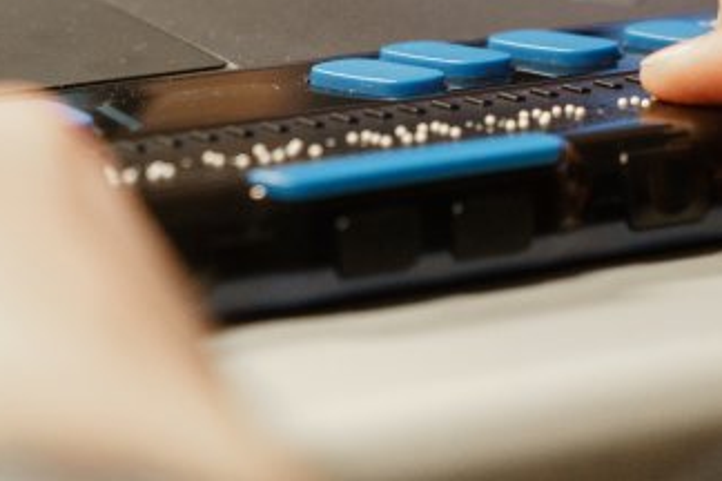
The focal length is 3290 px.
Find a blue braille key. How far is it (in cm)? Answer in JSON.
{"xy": [406, 168], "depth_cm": 47.5}
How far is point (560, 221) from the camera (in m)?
0.491
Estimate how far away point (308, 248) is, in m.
0.474
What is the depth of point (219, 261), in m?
0.470
